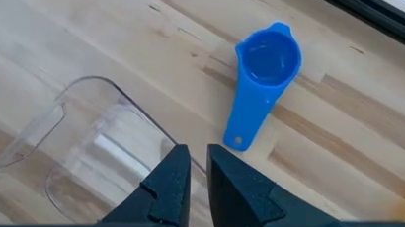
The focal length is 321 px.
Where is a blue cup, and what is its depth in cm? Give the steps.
Position in the image: (263, 73)
Edge pixels: (256, 137), (273, 22)
Size in pixels = sqrt((273 - 256)^2 + (137 - 22)^2) = 116 px
Real size ≈ 11.8 cm
Distance = focal length * real size / size in pixels = 321 * 11.8 / 116 = 32.7 cm
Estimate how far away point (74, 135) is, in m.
0.371
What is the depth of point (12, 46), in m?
0.388
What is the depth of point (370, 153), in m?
0.338
